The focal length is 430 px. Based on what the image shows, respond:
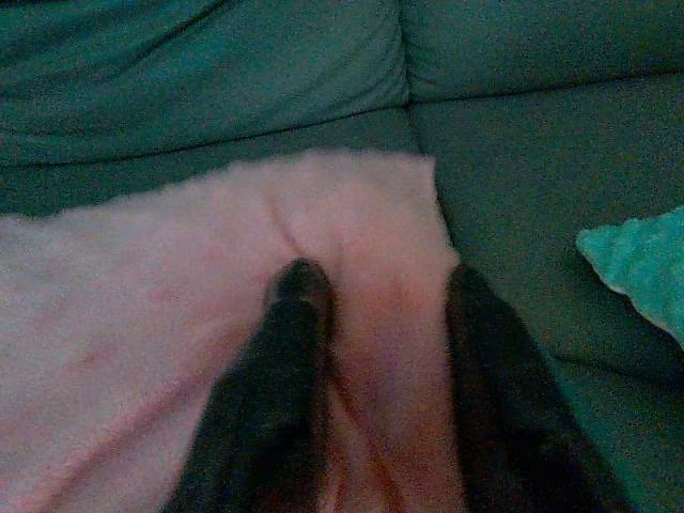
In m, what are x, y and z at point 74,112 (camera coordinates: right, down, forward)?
(-0.224, -0.116, 0.355)

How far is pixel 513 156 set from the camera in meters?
0.358

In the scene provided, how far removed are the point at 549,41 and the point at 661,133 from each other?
0.125 m

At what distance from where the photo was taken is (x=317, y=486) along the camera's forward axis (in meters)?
0.064

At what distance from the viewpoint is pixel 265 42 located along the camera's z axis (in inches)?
14.18

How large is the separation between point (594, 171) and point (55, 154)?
0.452m

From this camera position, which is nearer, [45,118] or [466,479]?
[466,479]

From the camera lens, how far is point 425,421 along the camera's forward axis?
75 millimetres

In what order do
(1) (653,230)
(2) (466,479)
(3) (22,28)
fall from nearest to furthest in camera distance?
(2) (466,479) < (1) (653,230) < (3) (22,28)

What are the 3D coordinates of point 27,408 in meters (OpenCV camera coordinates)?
(-0.064, 0.032, 0.086)

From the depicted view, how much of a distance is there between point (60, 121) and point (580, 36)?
46.2 cm

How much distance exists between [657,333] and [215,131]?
0.366 meters

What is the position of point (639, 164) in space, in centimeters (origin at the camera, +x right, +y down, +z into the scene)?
(23.6, -7.0, 34.1)

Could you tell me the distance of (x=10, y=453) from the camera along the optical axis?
0.079 m

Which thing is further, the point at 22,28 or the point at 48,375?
the point at 22,28

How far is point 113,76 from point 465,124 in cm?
30.3

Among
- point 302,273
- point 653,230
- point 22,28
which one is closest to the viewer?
point 302,273

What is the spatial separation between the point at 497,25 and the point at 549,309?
263mm

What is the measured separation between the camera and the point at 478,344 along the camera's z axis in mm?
69

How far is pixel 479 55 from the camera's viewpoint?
15.74 inches

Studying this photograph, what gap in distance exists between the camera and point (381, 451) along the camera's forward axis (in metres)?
0.076

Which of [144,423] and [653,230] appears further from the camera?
[653,230]

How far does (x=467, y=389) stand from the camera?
2.70 inches
